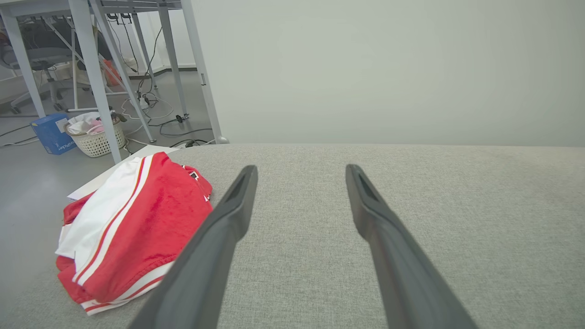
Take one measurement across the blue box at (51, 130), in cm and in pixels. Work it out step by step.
Real span ~ 21.5 cm
Edge pixels: (47, 116), (60, 153)
Span in the image = sqrt((60 - 47)**2 + (153 - 116)**2) = 39 px
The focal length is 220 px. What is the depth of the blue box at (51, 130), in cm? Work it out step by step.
Depth = focal length * real span / span in the image = 220 * 21.5 / 39 = 121.3 cm
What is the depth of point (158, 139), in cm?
134.1
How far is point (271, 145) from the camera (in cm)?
48.2
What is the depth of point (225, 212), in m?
0.08
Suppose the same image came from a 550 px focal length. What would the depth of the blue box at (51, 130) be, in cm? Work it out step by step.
Depth = focal length * real span / span in the image = 550 * 21.5 / 39 = 303.2 cm
